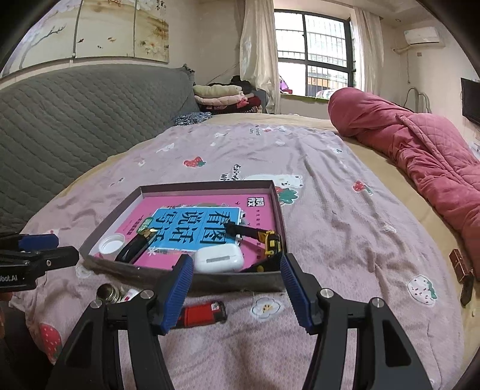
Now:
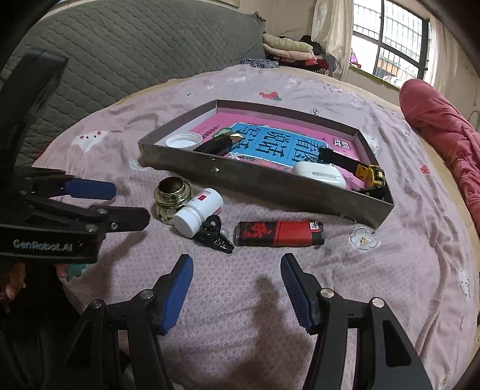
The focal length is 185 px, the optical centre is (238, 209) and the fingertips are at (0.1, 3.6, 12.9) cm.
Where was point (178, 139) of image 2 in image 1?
[108, 241]
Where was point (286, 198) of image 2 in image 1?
[191, 287]
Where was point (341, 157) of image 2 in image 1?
[243, 228]
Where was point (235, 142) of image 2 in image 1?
[151, 237]
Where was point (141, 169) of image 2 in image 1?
[85, 276]
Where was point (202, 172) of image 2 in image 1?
[126, 275]
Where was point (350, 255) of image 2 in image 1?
[251, 326]
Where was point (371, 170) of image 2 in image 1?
[266, 239]
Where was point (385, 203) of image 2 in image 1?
[277, 273]
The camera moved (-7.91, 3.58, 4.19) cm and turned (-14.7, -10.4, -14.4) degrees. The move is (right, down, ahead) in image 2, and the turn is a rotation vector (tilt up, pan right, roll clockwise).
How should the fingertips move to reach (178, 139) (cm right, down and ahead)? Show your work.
Same point in image 1: (108, 241)
Lens distortion: too large to triangulate
Estimated depth ≈ 23.9 cm
Right of the camera ≈ -8.6 cm
Down from the camera ≈ -10.0 cm
Offset = (right, down, depth) - fingertips = (-8.6, -10.0, 23.9) - (0.1, 3.6, 12.9) = (-8.7, -13.6, 11.0) cm
If I closed now, would that point be between the fingertips? no
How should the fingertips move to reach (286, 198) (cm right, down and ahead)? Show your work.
Same point in image 1: (191, 287)
Lens distortion: too large to triangulate
Estimated depth ≈ 17.6 cm
Right of the camera ≈ 4.8 cm
Down from the camera ≈ -1.1 cm
Offset = (right, down, depth) - fingertips = (4.8, -1.1, 17.6) - (0.1, 3.6, 12.9) = (4.7, -4.7, 4.7) cm
If I closed now, would that point be between the fingertips? no
